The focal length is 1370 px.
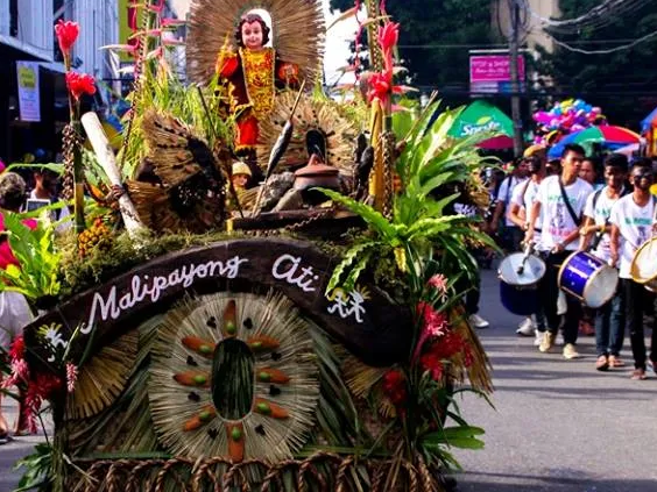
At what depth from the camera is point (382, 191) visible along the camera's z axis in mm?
6107

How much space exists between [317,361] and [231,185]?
990 millimetres

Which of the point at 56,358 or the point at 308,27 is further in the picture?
the point at 308,27

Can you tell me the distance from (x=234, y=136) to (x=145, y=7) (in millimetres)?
875

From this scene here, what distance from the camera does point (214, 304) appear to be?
5.60 meters

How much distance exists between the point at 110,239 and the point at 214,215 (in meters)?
0.53

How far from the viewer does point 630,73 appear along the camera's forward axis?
52185 millimetres

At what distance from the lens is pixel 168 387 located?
563cm

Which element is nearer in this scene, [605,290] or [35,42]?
[605,290]

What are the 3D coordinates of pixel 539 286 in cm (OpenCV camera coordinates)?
(220, 42, 1449)

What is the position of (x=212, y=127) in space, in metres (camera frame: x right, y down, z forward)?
(-0.59, -0.61, 7.02)

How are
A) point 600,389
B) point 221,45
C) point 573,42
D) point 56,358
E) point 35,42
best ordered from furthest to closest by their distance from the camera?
point 573,42 → point 35,42 → point 600,389 → point 221,45 → point 56,358

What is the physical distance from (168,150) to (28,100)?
21836mm

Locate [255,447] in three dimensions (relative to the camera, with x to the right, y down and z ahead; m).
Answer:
(-0.30, 0.82, 5.59)

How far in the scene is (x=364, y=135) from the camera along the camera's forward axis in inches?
263

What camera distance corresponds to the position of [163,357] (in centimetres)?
566

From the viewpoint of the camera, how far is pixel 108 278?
5.70m

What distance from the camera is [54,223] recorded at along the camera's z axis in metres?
6.43

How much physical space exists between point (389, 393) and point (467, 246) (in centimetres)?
187

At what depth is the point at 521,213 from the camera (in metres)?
16.1

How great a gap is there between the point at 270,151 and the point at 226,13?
5.84 ft

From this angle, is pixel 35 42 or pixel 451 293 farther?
pixel 35 42

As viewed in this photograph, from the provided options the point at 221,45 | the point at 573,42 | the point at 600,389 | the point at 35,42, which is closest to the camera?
the point at 221,45
